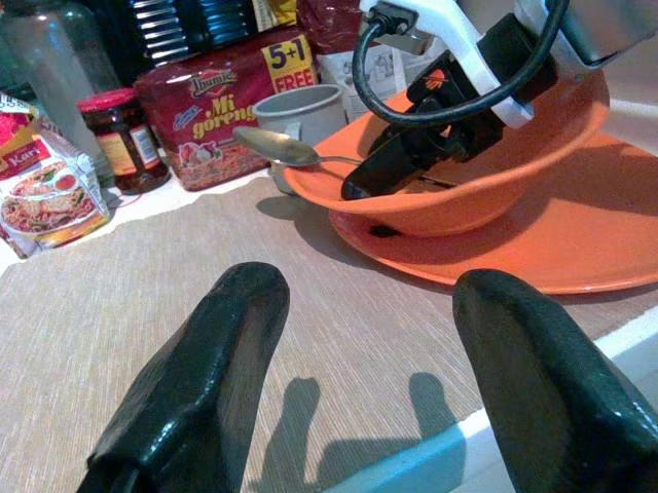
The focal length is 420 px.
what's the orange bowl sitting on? The orange bowl is on an orange plate.
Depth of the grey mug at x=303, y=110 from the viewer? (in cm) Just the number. 34.0
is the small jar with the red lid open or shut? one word shut
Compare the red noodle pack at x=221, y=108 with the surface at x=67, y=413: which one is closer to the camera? surface at x=67, y=413
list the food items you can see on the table noodle packs, jar with a red lid
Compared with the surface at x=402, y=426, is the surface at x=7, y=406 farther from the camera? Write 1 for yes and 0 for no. 1
